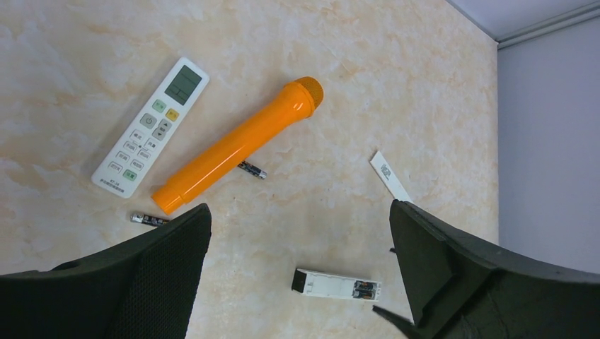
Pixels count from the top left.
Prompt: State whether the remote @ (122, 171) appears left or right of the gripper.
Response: left

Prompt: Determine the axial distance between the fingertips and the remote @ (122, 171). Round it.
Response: 9 cm

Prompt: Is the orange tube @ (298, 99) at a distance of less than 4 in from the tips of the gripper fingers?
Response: no

